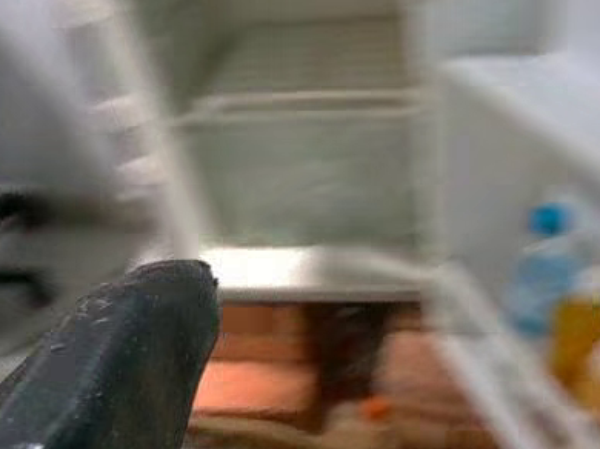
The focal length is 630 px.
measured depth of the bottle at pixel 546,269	0.51 meters
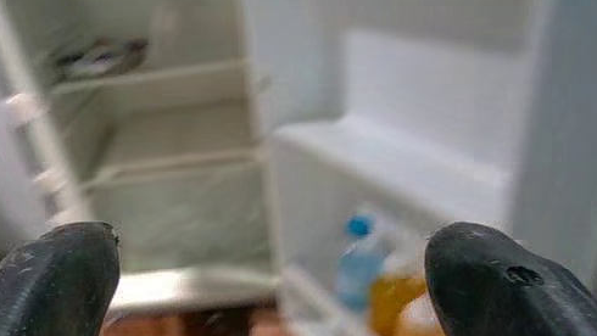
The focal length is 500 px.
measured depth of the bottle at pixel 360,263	0.60 meters
